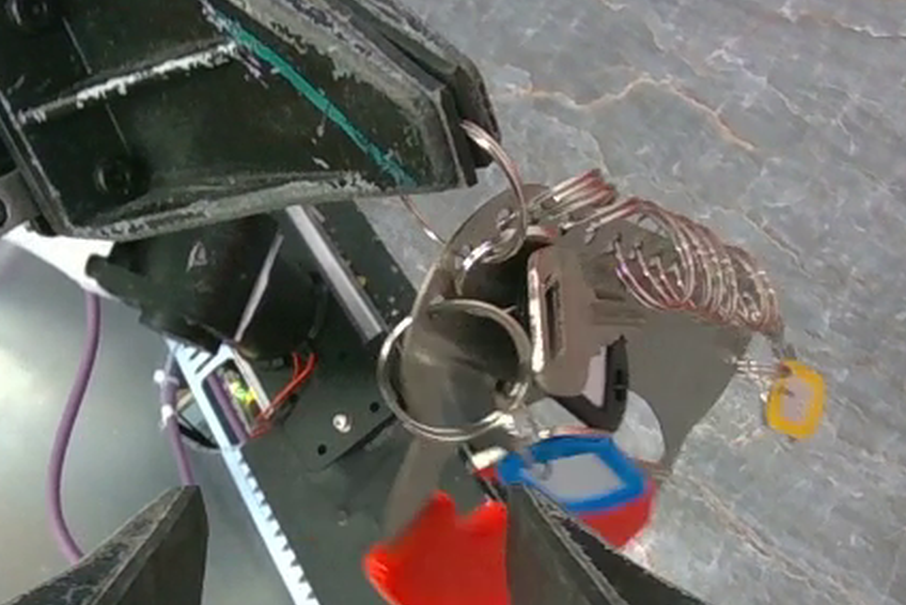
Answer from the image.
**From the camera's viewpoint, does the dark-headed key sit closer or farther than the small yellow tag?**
closer

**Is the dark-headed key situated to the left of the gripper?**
no

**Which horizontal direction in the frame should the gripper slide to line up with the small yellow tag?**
right

